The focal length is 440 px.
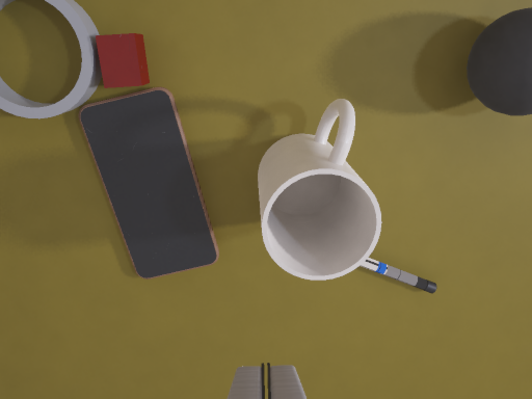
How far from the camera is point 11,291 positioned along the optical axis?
396mm

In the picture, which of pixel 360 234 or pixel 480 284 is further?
pixel 480 284

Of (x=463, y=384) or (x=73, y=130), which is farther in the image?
(x=463, y=384)

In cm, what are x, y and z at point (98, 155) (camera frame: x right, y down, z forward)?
(-13.3, -3.5, 35.2)

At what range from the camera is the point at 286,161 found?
0.964 feet

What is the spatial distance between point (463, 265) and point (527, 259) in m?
0.059

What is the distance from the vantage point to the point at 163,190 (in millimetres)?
363

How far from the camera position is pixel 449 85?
0.353 m

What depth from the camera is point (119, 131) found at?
0.346 meters

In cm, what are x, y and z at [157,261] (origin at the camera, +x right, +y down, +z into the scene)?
(-9.4, 5.4, 38.4)

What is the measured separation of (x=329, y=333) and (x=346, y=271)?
0.551ft

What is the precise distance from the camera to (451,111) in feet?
1.181

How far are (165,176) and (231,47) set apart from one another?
0.373 ft

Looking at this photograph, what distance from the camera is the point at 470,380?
449 millimetres

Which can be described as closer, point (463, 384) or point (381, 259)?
point (381, 259)

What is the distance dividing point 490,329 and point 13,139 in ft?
1.508

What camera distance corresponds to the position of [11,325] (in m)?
0.408
